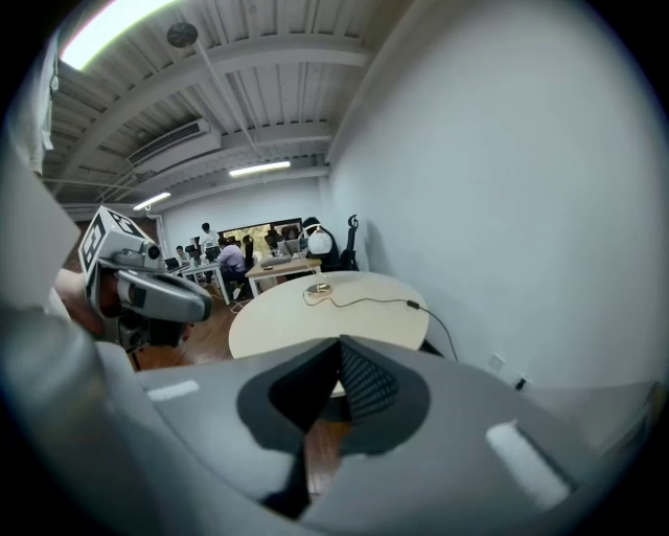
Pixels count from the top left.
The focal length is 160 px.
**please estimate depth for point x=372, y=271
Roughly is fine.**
Maybe 211 cm.

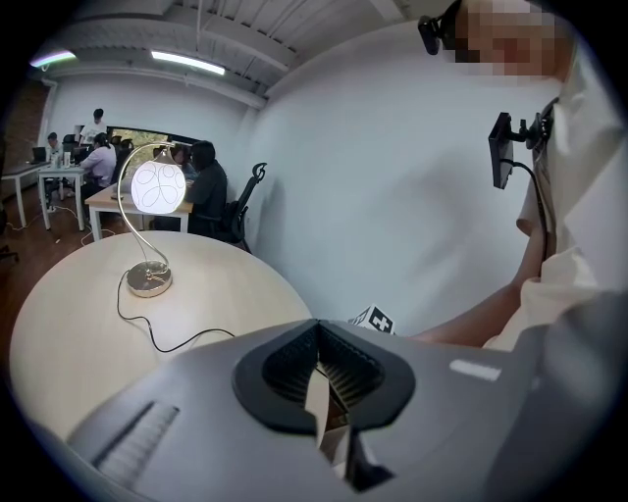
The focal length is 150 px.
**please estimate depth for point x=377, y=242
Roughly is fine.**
Maybe 67 cm.

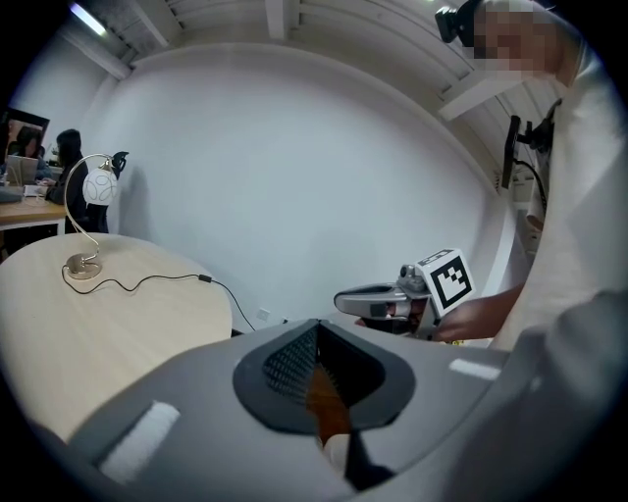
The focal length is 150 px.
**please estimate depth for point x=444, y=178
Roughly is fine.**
Maybe 108 cm.

